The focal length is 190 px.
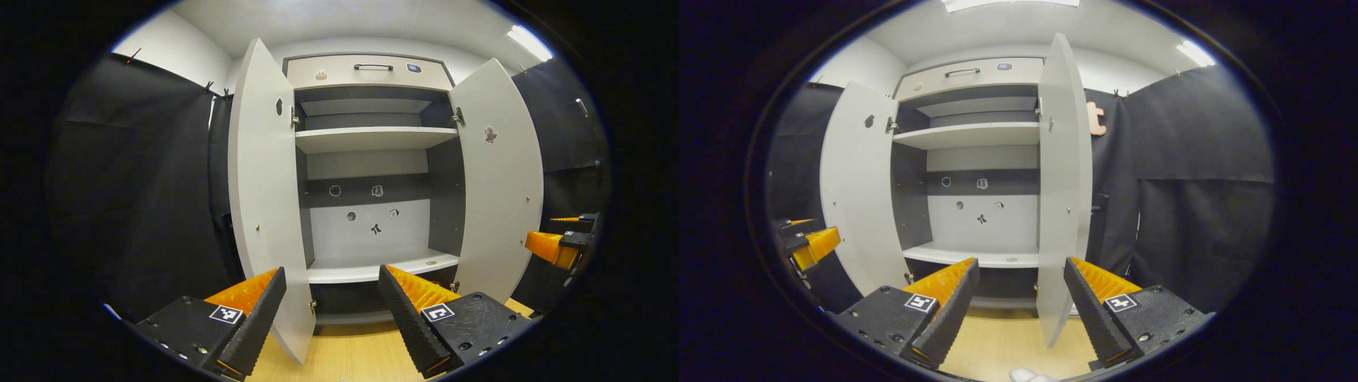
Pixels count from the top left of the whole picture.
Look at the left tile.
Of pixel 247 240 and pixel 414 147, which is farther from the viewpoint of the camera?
pixel 414 147

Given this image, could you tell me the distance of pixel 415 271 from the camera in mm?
457

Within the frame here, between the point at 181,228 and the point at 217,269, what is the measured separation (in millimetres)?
325

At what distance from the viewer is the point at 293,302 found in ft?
0.98

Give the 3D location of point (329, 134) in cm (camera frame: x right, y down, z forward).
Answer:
(-2.3, -15.4, 43.1)

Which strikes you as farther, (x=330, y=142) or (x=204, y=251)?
(x=204, y=251)

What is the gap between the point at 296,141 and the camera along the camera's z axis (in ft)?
1.52

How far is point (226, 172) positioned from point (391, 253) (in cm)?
91.5

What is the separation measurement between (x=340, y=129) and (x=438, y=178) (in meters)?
0.41

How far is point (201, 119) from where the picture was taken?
0.73 meters

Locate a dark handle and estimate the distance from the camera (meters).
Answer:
(373, 66), 0.406 meters

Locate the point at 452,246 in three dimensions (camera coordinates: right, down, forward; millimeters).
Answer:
(363, 199, 492)

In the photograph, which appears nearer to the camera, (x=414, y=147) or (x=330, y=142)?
(x=330, y=142)

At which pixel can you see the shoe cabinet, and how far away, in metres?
[372, 138], 0.488 metres

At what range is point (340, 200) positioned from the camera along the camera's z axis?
69.7 cm

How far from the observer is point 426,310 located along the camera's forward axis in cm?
6.6

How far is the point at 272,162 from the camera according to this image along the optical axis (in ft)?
0.94

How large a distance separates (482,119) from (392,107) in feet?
1.21

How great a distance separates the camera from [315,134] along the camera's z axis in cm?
41.9
